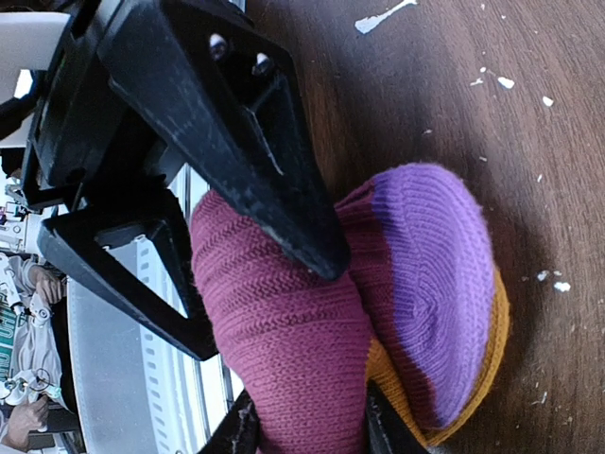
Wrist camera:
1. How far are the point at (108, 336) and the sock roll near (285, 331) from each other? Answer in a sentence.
The point at (108, 336) and the sock roll near (285, 331) sit about 308 mm from each other.
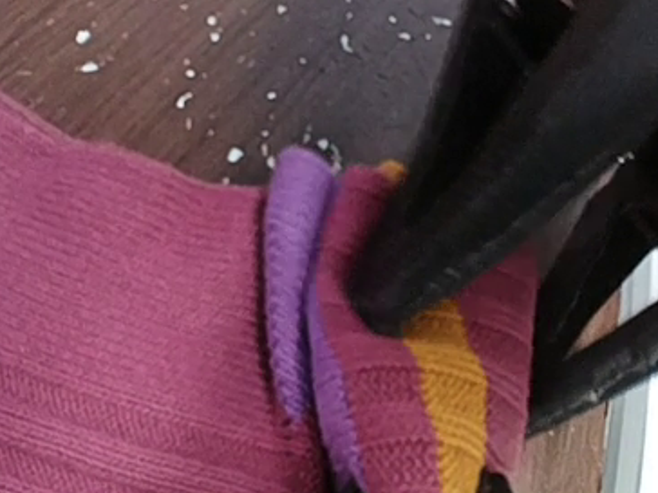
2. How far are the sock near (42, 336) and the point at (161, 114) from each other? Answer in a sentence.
The sock near (42, 336) and the point at (161, 114) sit about 61 mm from each other.
